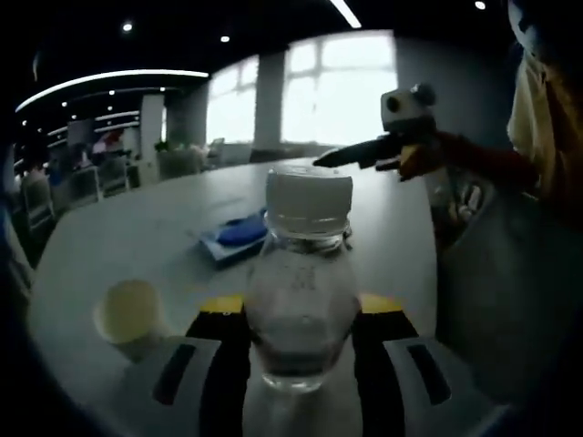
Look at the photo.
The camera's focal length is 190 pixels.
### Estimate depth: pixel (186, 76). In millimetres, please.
Looks like 3311 mm.

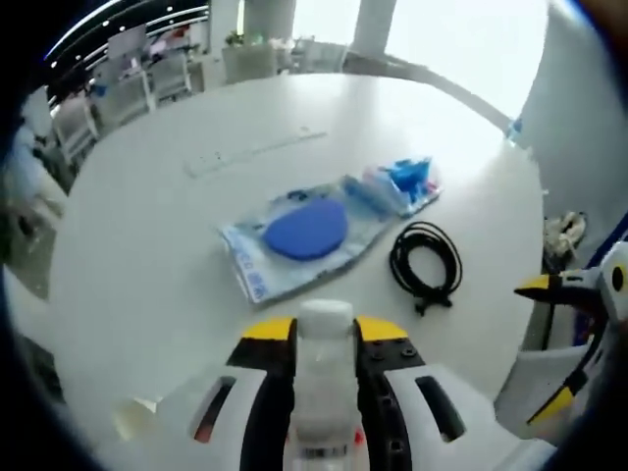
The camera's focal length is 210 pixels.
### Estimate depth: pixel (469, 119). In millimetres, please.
Looks like 872 mm.

